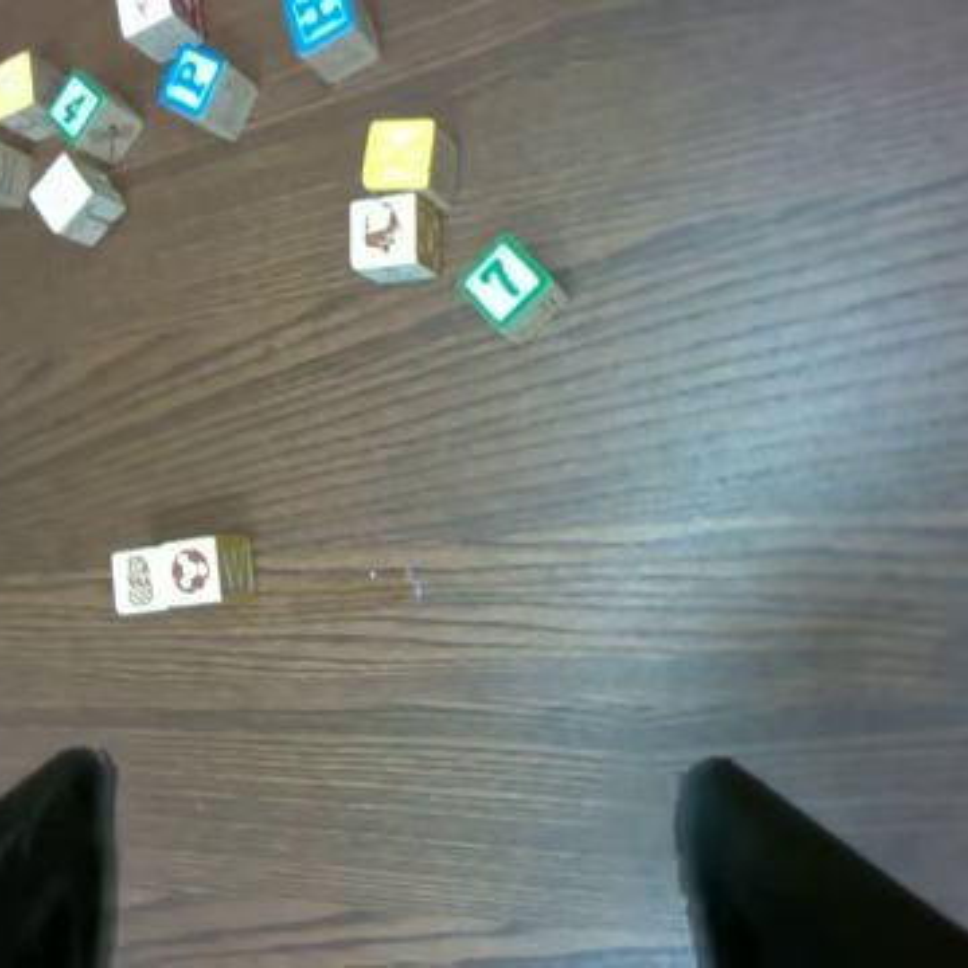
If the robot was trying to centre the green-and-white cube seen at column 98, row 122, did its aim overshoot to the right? Yes
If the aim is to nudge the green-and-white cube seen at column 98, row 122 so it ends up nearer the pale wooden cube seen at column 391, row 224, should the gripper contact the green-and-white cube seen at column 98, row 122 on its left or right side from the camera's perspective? Left
